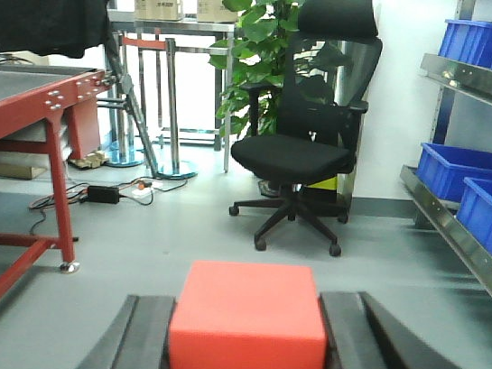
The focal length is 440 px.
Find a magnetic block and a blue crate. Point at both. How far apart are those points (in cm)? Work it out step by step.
Magnetic block: at (248, 337), depth ≈ 8.6 cm
Blue crate: at (469, 41), depth ≈ 168.4 cm
Difference across the image ≈ 106.2 cm
Depth difference = 168.4 − 8.6 = 159.8 cm
Total distance = √(difference across the image² + depth difference²) = √(106.2² + 159.8²) = 191.9 cm
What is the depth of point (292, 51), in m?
2.298
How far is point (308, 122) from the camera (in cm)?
231.4
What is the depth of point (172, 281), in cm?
185.1
